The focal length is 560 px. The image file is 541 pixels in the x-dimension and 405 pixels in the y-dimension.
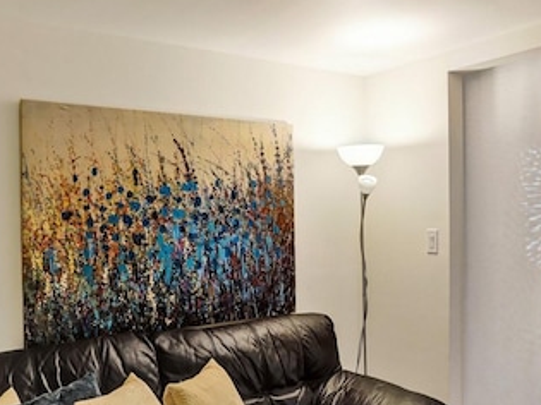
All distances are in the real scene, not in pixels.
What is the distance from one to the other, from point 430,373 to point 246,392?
1186 mm

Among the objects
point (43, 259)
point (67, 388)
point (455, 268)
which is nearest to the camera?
point (67, 388)

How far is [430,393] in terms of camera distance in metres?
3.18

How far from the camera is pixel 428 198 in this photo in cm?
324

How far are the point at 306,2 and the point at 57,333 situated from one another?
1.87 metres

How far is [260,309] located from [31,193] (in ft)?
4.53

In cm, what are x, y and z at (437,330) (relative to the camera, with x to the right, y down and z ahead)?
(96, 74, 317)

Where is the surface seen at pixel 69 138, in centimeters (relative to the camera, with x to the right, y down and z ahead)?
(-94, -30, 265)

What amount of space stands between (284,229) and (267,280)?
325 mm

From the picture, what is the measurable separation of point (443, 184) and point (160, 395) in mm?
1895

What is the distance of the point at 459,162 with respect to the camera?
3.21 metres

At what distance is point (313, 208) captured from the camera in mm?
3504

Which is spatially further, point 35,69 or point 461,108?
point 461,108

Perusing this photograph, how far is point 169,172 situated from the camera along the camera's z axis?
2.93 meters

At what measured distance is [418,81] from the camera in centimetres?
336

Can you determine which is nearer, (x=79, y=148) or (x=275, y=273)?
(x=79, y=148)

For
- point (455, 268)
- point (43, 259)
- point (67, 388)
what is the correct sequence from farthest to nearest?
point (455, 268), point (43, 259), point (67, 388)

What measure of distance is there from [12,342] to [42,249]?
0.44 meters

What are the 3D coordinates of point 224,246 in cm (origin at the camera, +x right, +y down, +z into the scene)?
(-26, 25, 310)

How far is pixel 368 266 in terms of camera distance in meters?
3.62

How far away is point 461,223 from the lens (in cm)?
320

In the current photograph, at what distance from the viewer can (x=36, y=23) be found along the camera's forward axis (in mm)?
2631

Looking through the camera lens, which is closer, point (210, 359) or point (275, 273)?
point (210, 359)
